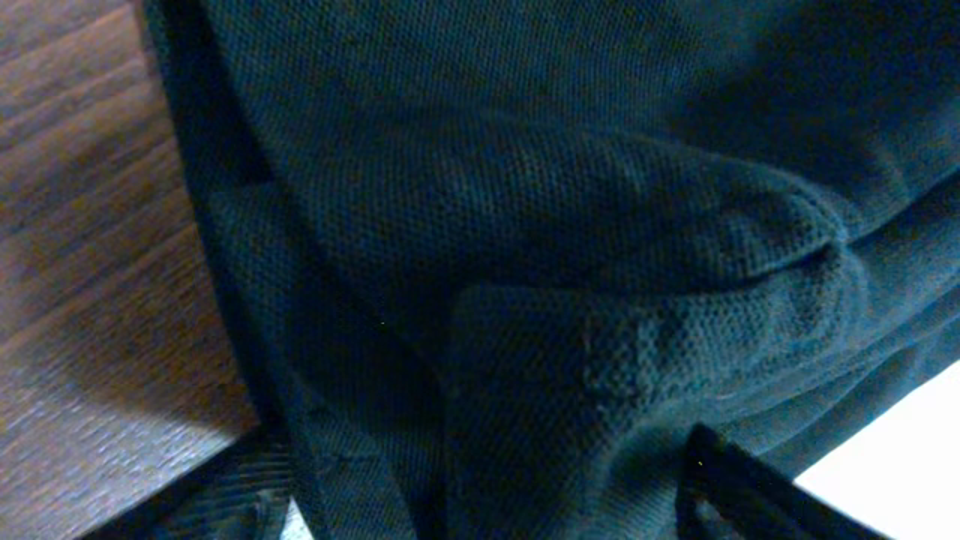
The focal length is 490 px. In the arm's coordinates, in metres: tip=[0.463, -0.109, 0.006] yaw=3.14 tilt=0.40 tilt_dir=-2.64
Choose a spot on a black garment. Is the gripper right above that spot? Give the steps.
Black garment: pixel (578, 216)
Spot straight below the gripper: (476, 443)
Gap right in the image: about 0.013 m
Gap up in the image: about 0.046 m
Image right, in the arm's axes = (cos(yaw), sin(yaw)) = (cos(3.14), sin(3.14)) = (-1.000, 0.002)
Image up, in the arm's axes = (-sin(yaw), cos(yaw)) = (-0.002, -1.000)
Move = gap right * image right + gap up * image up = 0.013 * (-1.000, 0.002) + 0.046 * (-0.002, -1.000) = (-0.013, -0.046) m
Goal = tip + move = (0.463, -0.109) + (-0.013, -0.046) = (0.450, -0.155) m
Distance to move = sqrt((-0.013)^2 + (-0.046)^2) = 0.048 m
Lined up (within 0.02 m)? 0.048 >= 0.02, so no
